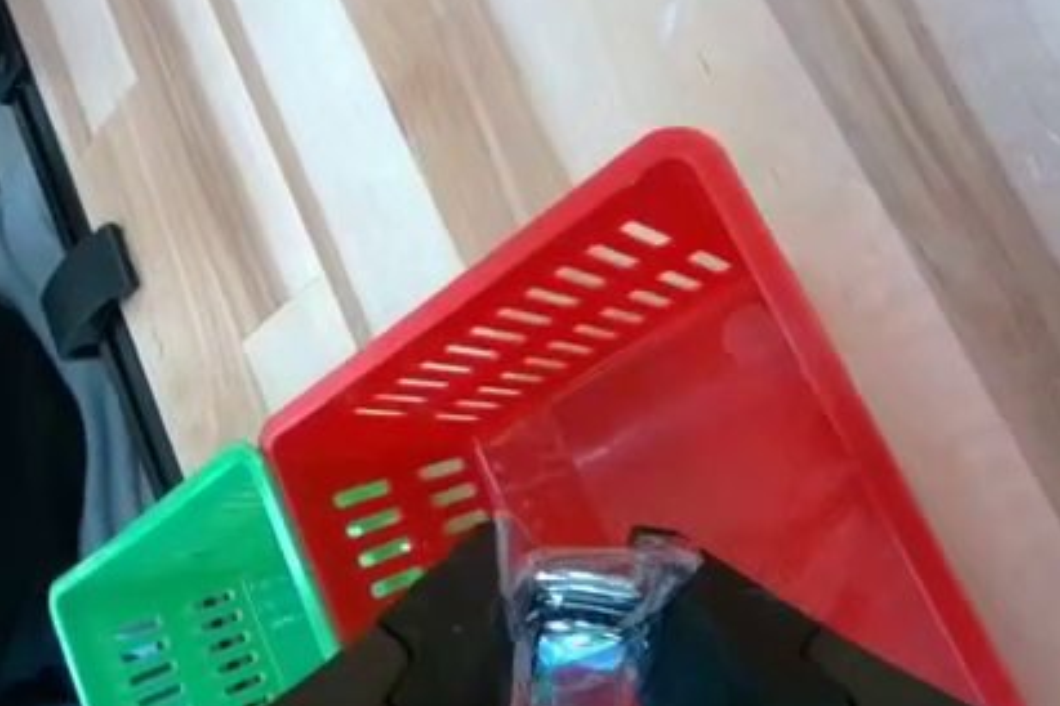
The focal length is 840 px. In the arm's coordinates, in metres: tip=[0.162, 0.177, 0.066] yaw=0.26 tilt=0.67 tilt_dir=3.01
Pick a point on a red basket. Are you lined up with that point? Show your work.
Red basket: at (607, 392)
Spot straight below the gripper: (769, 463)
Offset right in the picture ~ -0.037 m
Offset up in the picture ~ 0.012 m
Picture right, in the arm's axes = (cos(yaw), sin(yaw)) = (cos(0.26), sin(0.26)) = (0.966, 0.257)
Picture up, in the arm's axes = (-sin(yaw), cos(yaw)) = (-0.257, 0.966)
Move = offset right * picture right + offset up * picture up = -0.037 * (0.966, 0.257) + 0.012 * (-0.257, 0.966) = (-0.039, 0.002) m
New position = tip + move = (0.162, 0.177) + (-0.039, 0.002) = (0.123, 0.179) m
Distance to move = sqrt((-0.039)**2 + 0.002**2) = 0.039 m
Lined up (within 0.02 m)? 0.039 >= 0.02, so no
